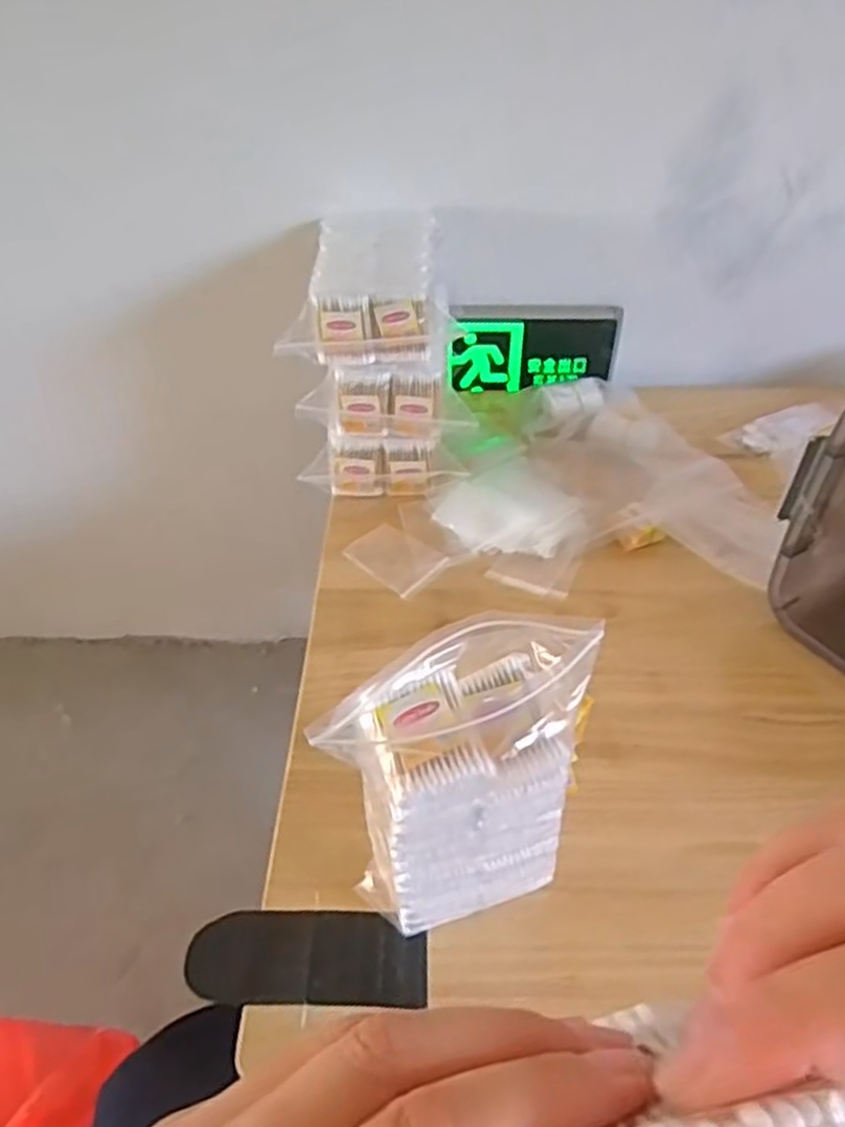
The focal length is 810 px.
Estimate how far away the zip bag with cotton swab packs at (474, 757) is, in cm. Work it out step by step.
Endpoints: (456, 623), (456, 920)
Real span ~ 19.2 cm
Span in the image = 920 - 623 = 297 px
Depth = focal length * real span / span in the image = 810 * 19.2 / 297 = 52.4 cm
